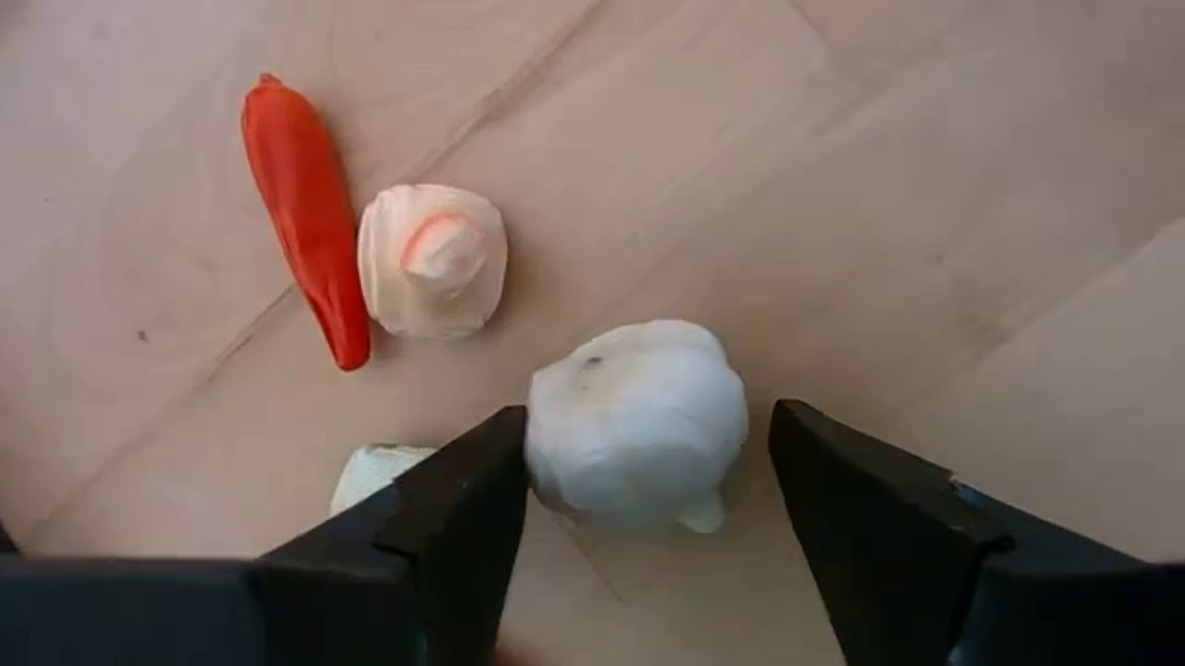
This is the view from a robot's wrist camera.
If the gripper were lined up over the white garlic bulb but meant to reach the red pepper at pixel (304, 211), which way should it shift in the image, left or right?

left

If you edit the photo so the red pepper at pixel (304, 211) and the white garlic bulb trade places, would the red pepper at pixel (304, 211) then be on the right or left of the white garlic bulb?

right

